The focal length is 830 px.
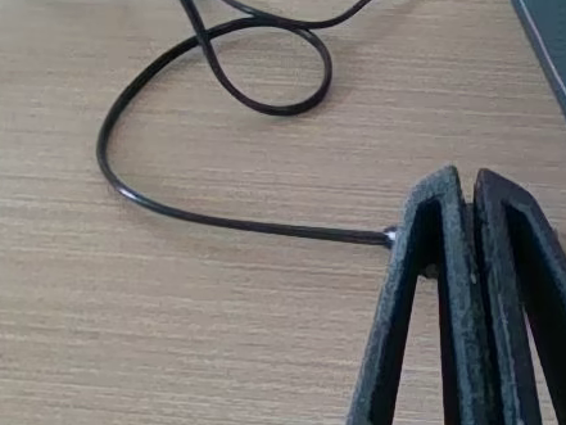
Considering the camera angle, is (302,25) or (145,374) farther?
(302,25)

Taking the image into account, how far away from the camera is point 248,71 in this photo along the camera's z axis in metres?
0.39

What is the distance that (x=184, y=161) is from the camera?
0.35m

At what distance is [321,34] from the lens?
1.308ft

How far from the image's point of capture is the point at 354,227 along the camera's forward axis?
0.32 meters

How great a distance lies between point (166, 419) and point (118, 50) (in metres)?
0.20

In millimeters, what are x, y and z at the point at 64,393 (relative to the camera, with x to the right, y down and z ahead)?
(-69, 58, 276)

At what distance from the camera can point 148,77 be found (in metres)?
0.39

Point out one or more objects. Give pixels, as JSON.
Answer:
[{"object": "thin black lamp cord", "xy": [214, 36]}]

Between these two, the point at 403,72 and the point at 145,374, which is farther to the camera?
the point at 403,72

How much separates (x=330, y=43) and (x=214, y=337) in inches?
6.66

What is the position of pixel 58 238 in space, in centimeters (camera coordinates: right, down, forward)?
(-8.2, 1.0, 32.5)

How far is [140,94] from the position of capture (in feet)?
1.24

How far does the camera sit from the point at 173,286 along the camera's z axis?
302 mm

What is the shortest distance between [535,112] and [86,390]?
209 millimetres

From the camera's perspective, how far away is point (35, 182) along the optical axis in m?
0.35

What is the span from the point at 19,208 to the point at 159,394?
4.25 inches
